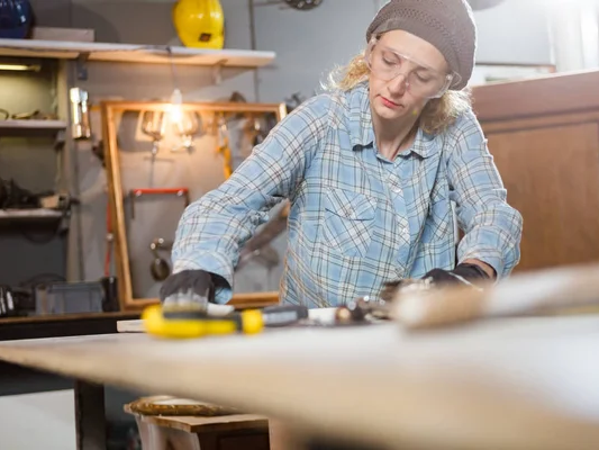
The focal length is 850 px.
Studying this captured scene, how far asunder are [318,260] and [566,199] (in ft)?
5.98

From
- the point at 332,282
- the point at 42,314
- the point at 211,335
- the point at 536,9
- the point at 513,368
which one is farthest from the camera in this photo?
the point at 536,9

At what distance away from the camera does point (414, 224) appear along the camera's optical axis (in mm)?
1928

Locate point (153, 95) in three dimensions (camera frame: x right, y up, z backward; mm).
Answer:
(-807, 717, -4672)

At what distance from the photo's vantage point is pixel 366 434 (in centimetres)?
43

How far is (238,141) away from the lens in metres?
4.73

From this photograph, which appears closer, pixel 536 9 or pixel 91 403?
pixel 91 403

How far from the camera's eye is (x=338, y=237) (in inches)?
74.0

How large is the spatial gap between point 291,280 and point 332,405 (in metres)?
1.53

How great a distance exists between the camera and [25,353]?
1070mm

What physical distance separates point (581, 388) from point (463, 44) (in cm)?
149

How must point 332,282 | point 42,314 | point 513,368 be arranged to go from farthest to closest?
point 42,314 → point 332,282 → point 513,368

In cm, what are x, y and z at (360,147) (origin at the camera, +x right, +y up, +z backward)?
(14, 17, -192)

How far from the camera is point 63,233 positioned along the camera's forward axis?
4595 mm

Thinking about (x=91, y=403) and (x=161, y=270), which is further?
(x=161, y=270)

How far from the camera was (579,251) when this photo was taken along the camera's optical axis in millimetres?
3363

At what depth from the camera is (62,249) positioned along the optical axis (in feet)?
15.2

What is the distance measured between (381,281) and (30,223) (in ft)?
10.2

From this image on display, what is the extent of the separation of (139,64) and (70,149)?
2.02ft

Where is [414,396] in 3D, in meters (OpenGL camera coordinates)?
(0.06, -0.09, -0.44)

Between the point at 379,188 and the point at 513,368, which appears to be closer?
the point at 513,368

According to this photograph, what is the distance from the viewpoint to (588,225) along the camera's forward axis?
3.34 meters

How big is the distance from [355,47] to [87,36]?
1.64m
